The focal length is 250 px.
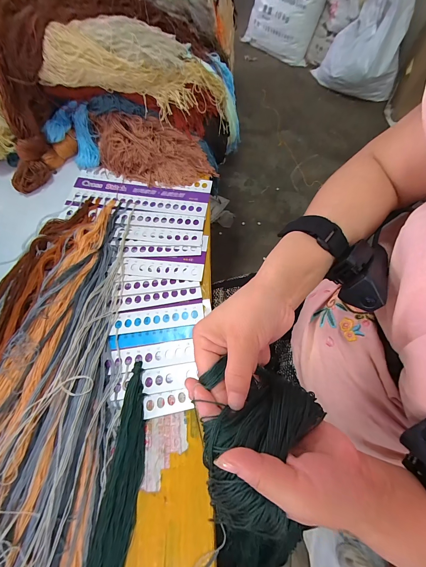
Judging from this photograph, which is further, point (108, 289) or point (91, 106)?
point (91, 106)

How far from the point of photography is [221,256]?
103.5 centimetres

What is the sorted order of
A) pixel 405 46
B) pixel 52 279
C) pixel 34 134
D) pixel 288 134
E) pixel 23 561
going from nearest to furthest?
1. pixel 23 561
2. pixel 52 279
3. pixel 34 134
4. pixel 288 134
5. pixel 405 46

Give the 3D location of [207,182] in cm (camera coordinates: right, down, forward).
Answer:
(-1.0, -18.1, 44.5)

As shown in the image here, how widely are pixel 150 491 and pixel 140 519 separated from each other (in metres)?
0.026

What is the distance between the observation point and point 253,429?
0.566ft

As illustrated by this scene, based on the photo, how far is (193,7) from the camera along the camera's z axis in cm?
47.4

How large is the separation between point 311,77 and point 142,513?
1.716 meters

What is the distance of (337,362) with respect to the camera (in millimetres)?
289

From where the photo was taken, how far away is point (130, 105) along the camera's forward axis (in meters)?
0.391

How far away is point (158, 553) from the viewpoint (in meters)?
0.261

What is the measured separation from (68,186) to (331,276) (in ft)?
1.462

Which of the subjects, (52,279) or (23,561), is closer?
(23,561)

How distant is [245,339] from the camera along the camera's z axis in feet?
0.598

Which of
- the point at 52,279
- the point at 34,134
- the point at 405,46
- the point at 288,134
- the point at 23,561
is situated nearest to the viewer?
the point at 23,561

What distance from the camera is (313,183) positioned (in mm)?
1143

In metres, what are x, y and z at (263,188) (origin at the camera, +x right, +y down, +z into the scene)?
(0.235, -0.442, 1.153)

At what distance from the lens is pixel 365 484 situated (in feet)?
0.531

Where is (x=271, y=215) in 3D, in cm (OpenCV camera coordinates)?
(25.6, -29.8, 109.2)

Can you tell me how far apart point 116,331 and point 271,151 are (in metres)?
1.204

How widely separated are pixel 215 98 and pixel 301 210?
0.800 metres

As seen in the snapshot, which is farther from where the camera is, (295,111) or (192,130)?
(295,111)

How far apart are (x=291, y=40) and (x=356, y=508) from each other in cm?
171.1
